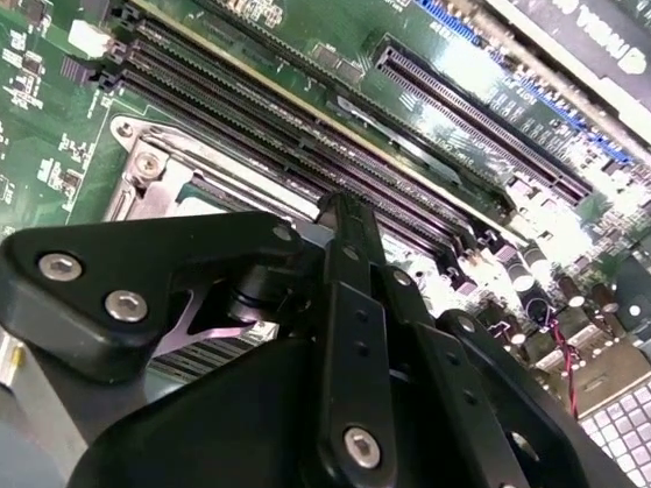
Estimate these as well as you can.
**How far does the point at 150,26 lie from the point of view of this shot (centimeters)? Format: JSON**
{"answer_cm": 13.4}

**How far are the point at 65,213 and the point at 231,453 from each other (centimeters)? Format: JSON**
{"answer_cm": 15.1}

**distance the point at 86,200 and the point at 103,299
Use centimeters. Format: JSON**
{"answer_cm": 12.0}

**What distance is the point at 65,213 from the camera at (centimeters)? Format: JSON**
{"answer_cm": 17.7}

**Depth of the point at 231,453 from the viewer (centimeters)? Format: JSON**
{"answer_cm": 6.2}

